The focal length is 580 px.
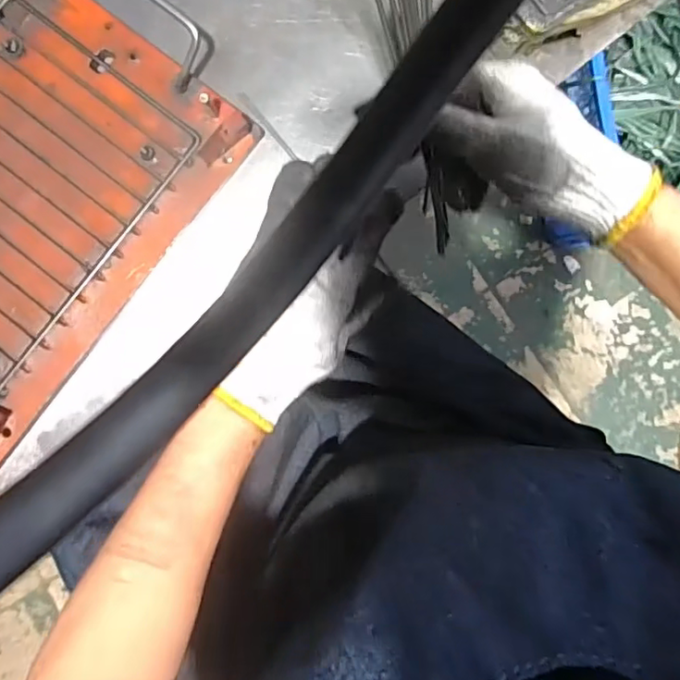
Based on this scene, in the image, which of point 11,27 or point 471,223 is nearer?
point 11,27

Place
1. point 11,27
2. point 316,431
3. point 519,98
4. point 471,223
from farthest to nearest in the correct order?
point 471,223, point 316,431, point 11,27, point 519,98

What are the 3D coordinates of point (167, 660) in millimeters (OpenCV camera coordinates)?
(-90, 159, 335)

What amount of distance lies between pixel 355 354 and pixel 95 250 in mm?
239

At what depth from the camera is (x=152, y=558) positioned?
0.334 metres

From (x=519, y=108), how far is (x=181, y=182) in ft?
0.777

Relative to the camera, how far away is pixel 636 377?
3.662 feet

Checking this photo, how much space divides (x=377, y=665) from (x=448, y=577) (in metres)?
0.044

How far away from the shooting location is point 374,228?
15.84 inches

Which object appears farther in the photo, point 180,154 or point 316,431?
point 316,431

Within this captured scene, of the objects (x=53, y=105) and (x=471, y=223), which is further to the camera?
(x=471, y=223)

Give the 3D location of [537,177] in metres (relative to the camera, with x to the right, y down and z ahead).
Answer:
(0.101, -0.086, 0.288)

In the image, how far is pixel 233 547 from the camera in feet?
1.821

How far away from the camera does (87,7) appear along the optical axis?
1.253 feet

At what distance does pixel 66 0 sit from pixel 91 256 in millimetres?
193

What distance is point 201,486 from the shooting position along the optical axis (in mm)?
359

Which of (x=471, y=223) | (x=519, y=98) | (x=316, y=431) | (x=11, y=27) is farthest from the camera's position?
(x=471, y=223)

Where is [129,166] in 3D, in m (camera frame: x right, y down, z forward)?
(-0.152, -0.126, 0.392)

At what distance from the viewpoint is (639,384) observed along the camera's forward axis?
3.662 feet

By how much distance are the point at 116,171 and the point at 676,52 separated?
3.522ft

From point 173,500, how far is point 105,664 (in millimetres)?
78

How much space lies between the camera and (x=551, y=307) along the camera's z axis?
1.110 m

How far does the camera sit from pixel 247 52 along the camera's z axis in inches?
15.71
